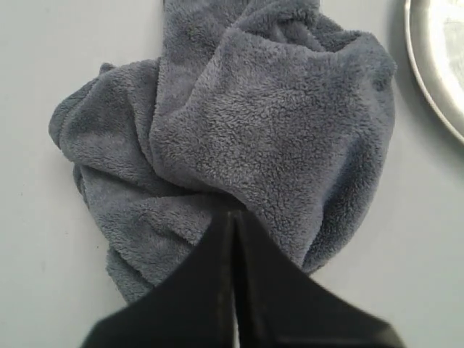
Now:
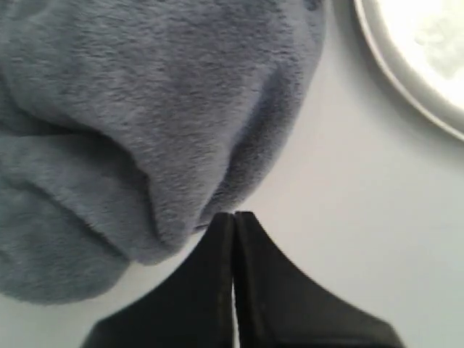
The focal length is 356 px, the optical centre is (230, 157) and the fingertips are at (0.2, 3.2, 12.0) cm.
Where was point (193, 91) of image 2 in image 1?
[294, 157]
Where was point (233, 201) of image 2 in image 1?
[330, 251]
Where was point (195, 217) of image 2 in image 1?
[301, 260]
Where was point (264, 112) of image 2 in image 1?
[350, 172]
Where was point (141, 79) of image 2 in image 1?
[254, 150]
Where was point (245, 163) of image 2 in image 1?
[337, 216]
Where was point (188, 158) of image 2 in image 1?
[294, 208]
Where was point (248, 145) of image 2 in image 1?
[339, 200]
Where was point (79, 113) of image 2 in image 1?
[208, 177]
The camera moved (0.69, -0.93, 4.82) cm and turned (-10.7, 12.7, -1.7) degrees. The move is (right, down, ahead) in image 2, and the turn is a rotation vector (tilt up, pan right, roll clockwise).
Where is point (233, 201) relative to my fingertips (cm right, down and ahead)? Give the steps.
Match in image 1: (330, 251)
Lens distortion: small, but the shift is too small to rely on once the turn is undone
Depth ~ 21.6 cm
Right of the camera = (x - centre x) * depth / focal length = (233 - 230) * 21.6 / 356 = 0.2 cm
Down from the camera = (y - centre y) * depth / focal length = (201 - 157) * 21.6 / 356 = 2.7 cm
From the fingertips = (right, down, depth) - fingertips = (0.2, 2.7, 21.6) - (0.2, 3.2, 12.0) = (0.0, -0.5, 9.6) cm
Would closing now pinch that exact spot? no
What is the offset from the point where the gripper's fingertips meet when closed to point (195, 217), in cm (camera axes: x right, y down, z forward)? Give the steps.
Match in image 1: (301, 260)
Lens distortion: small
Without the rotation = (301, 260) rotated by (10.7, -12.7, 1.7) degrees = (218, 190)
Disparity in y = 190 - 217 = -27 px
Pixels from centre = 190 - 157 = 33 px
Depth = (focal length * move down - pixels from centre * move ahead) / disparity = (356 * (-0.93) - 33 * 4.82) / (-27) = (-331.08 - 159.06) / (-27) = -490.14 / (-27) = 18.2 cm
Right of the camera = (x - centre x) * depth / focal length = (195 - 230) * 18.2 / 356 = -1.8 cm
Down from the camera = (y - centre y) * depth / focal length = (217 - 157) * 18.2 / 356 = 3.1 cm
From the fingertips = (right, down, depth) - fingertips = (-1.8, 3.1, 18.2) - (0.2, 3.2, 12.0) = (-2.0, -0.1, 6.2) cm
Would closing now pinch that exact spot? no
